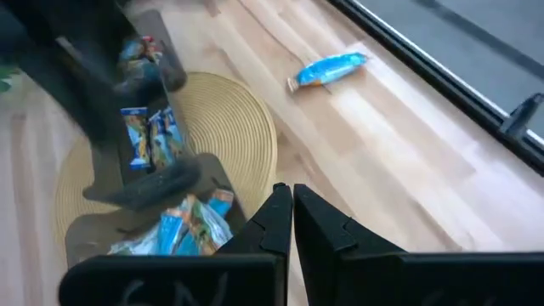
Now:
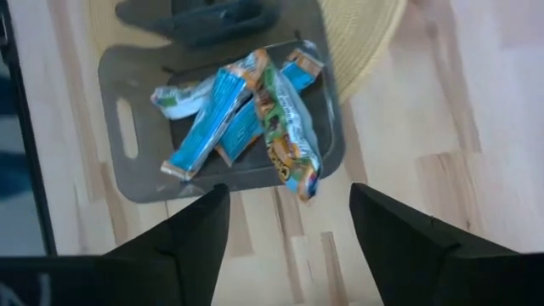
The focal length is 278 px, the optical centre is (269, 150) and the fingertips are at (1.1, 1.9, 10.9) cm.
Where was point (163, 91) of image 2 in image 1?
[119, 246]
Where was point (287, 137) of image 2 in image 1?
[212, 240]
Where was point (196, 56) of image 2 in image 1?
[144, 214]
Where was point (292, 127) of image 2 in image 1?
[215, 233]
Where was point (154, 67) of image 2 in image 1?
[110, 230]
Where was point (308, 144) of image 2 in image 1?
[226, 240]
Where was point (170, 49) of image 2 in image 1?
[122, 214]
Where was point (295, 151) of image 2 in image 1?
[217, 247]
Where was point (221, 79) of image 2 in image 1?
[164, 221]
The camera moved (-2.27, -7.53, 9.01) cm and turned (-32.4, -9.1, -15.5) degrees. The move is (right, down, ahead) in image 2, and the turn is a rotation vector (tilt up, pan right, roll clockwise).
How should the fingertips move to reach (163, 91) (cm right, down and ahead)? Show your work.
Same point in image 1: (119, 246)
Lens distortion: small
Corrected for the turn = (119, 246) rotated by (32.4, 9.1, 15.5) degrees = (174, 49)
Shift in y = 49 - 91 = -42 px
Pixels from centre = 49 - 150 = -101 px
Depth = (focal length * move down - pixels from centre * move ahead) / shift = (278 * (-7.53) - (-101) * 9.01) / (-42) = (-2093.34 - (-910.01)) / (-42) = -1183.33 / (-42) = 28.2 cm
Right of the camera = (x - centre x) * depth / focal length = (163 - 269) * 28.2 / 278 = -10.8 cm
Down from the camera = (y - centre y) * depth / focal length = (91 - 150) * 28.2 / 278 = -6.0 cm
From the fingertips = (right, down, depth) - fingertips = (-10.8, -6.0, 28.2) - (1.1, 1.9, 10.9) = (-11.9, -7.9, 17.3) cm
Would closing now pinch that exact spot? no
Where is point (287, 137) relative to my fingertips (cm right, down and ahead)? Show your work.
Same point in image 1: (212, 240)
Lens distortion: small
Corrected for the turn = (212, 240) rotated by (32.4, 9.1, 15.5) degrees = (258, 68)
Shift in y = 68 - 137 = -69 px
Pixels from centre = 68 - 150 = -82 px
Depth = (focal length * move down - pixels from centre * move ahead) / shift = (278 * (-7.53) - (-82) * 9.01) / (-69) = (-2093.34 - (-738.82)) / (-69) = -1354.52 / (-69) = 19.6 cm
Right of the camera = (x - centre x) * depth / focal length = (287 - 269) * 19.6 / 278 = 1.3 cm
Down from the camera = (y - centre y) * depth / focal length = (137 - 150) * 19.6 / 278 = -0.9 cm
From the fingertips = (right, down, depth) - fingertips = (1.3, -0.9, 19.6) - (1.1, 1.9, 10.9) = (0.2, -2.8, 8.7) cm
Would closing now pinch that exact spot? no
